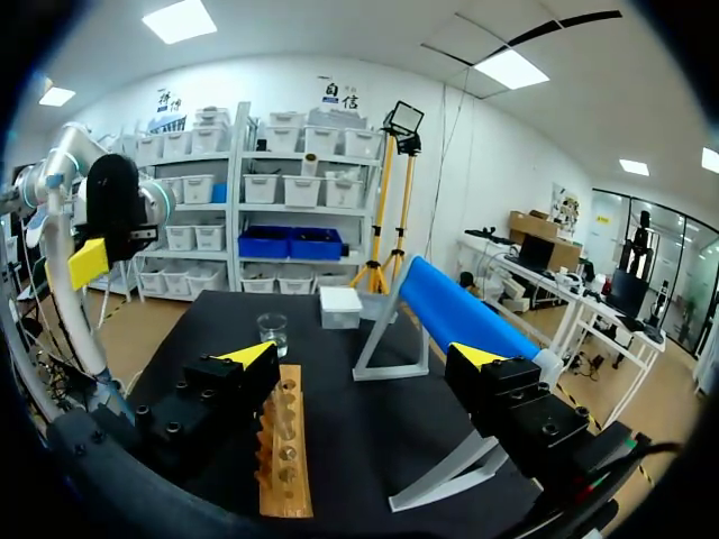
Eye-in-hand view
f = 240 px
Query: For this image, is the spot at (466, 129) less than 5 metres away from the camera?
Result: yes
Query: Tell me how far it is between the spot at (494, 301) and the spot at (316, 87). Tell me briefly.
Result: That's roughly 3.0 metres.
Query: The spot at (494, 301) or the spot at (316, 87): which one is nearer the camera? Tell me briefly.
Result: The spot at (316, 87) is in front.
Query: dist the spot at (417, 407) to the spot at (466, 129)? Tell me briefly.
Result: About 3.0 metres.
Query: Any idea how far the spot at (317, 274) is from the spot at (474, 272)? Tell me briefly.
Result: They're about 2.0 metres apart.
